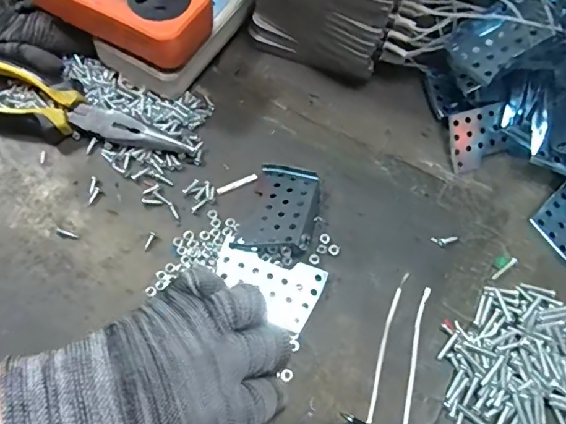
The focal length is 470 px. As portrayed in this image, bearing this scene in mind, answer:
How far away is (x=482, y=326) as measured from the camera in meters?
0.306

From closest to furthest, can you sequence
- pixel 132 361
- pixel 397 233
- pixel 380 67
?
pixel 132 361 → pixel 397 233 → pixel 380 67

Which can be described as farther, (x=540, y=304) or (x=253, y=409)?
(x=540, y=304)

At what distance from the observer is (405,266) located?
0.320m

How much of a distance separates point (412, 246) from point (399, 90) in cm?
13.7

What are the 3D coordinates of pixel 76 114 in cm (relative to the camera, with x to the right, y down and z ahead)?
(-15.3, -7.2, 34.6)

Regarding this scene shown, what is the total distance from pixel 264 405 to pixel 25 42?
1.031 feet

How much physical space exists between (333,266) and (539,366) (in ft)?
0.457

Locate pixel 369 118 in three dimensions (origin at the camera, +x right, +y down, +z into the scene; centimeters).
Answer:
(6.9, -7.4, 37.4)

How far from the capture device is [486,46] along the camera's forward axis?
340mm

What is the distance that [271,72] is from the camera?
0.391 metres

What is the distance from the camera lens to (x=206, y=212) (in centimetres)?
33.1

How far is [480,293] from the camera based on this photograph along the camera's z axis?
31.5 centimetres

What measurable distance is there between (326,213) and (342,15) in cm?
14.0

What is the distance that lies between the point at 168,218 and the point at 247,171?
0.218 feet

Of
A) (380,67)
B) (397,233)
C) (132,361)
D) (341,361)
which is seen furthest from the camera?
(380,67)

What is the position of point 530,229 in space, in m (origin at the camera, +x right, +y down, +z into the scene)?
(0.176, 0.013, 0.338)

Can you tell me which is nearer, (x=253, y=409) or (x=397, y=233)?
(x=253, y=409)

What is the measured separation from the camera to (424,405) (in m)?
0.286

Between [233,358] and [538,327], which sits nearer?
[233,358]

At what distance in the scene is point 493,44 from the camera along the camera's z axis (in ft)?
1.114

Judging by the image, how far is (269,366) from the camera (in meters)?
0.234

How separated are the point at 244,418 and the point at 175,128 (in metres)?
0.220
